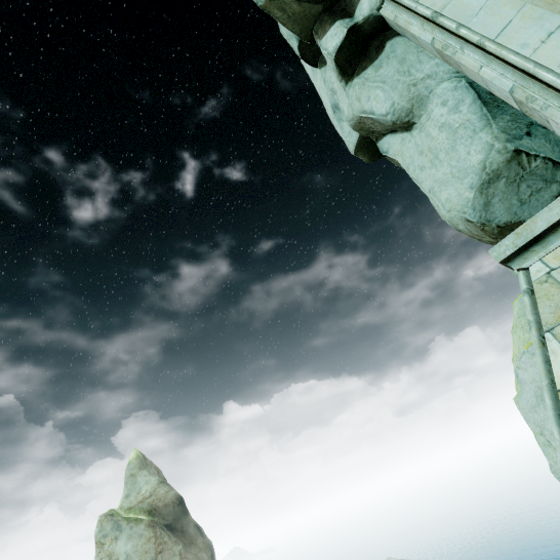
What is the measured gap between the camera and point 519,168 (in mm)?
4308

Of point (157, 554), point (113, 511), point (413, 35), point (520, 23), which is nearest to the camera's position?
point (520, 23)

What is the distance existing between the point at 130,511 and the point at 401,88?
4584 cm

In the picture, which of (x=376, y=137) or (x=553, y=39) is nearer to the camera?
(x=553, y=39)

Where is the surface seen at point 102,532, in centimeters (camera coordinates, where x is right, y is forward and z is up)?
(-1833, 3447, -2607)

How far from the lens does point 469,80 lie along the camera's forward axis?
15.0ft

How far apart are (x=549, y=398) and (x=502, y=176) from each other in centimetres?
306

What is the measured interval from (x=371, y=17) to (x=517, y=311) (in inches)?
375

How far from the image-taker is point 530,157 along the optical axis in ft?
13.8

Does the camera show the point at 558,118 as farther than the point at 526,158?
No

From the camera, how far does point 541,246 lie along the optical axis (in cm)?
292

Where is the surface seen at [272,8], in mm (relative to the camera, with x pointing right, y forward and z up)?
(-133, 6170, 5171)

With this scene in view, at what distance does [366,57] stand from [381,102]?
0.92 metres

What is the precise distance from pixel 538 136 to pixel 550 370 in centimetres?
324

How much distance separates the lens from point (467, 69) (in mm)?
3915

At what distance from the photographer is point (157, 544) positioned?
34.0m

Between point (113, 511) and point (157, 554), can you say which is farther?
point (113, 511)

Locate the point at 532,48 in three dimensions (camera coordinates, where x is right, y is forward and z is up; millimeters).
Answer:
(2463, 3137, 2253)

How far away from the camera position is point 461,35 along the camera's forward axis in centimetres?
373

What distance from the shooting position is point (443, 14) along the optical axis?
3935mm

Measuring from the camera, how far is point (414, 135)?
5.52m

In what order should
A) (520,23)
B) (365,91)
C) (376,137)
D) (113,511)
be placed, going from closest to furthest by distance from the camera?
(520,23), (365,91), (376,137), (113,511)

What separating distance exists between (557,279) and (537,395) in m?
8.76
